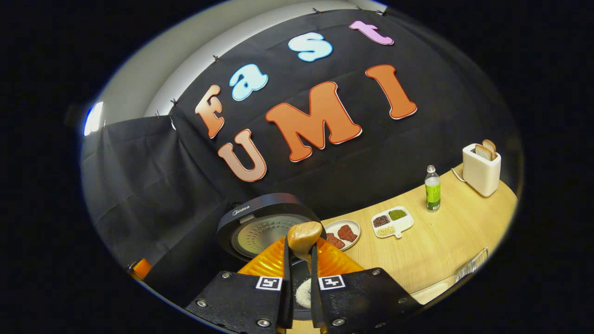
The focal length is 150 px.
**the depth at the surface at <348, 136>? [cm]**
Approx. 62 centimeters.

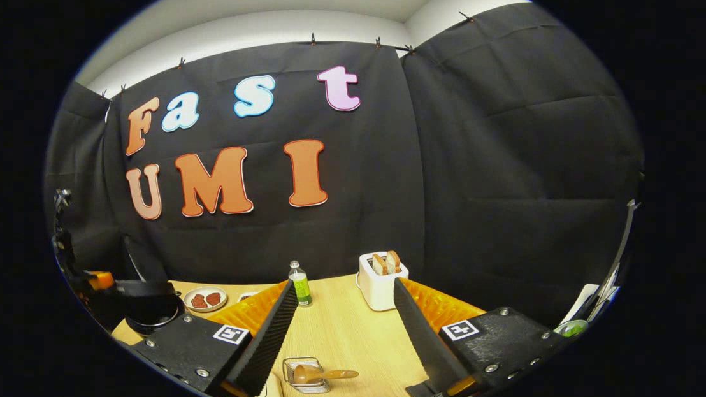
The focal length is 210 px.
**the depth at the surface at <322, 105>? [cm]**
Approx. 83 centimeters.

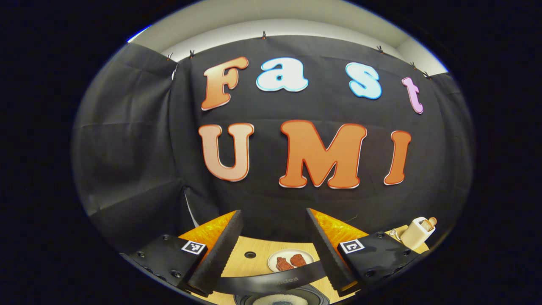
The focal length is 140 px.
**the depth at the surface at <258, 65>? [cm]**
Approx. 55 centimeters.

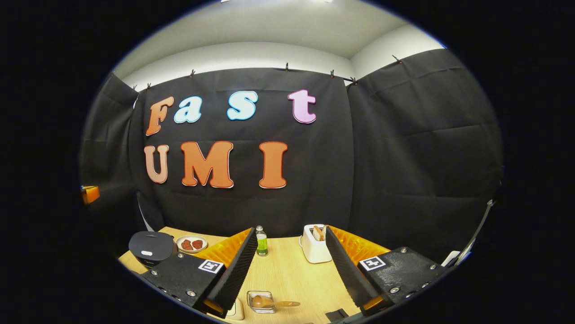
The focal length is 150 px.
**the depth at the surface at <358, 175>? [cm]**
Approx. 91 centimeters.

